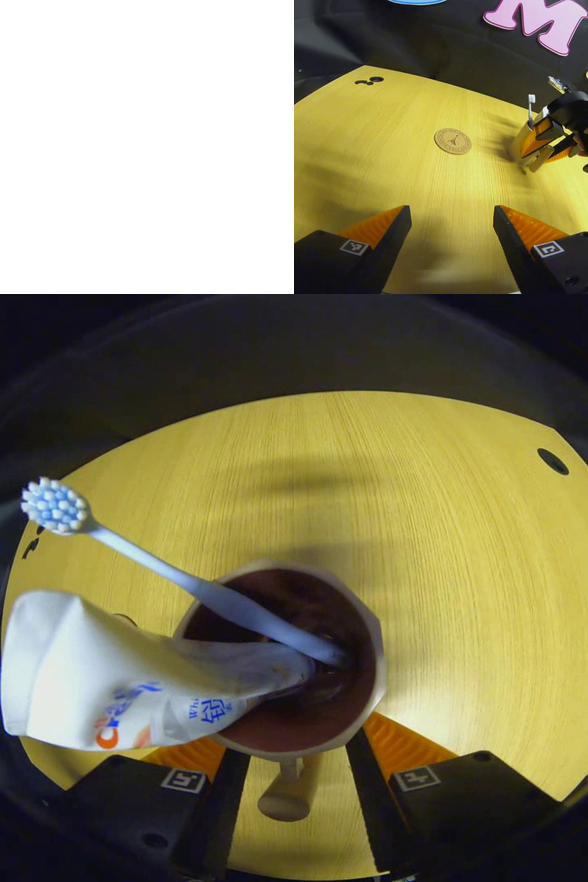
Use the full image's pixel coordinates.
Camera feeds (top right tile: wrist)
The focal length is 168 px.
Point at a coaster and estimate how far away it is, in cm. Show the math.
Pixel: (452, 141)
Edge pixels: (435, 134), (471, 149)
Size in pixels = sqrt((471 - 435)^2 + (149 - 134)^2) = 39 px
Physical size ≈ 9.1 cm
Distance from the camera = focal length * physical size / size in pixels = 168 * 9.1 / 39 = 39.2 cm
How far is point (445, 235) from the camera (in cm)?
20.4
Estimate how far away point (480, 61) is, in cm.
57.0
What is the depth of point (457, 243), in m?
0.198
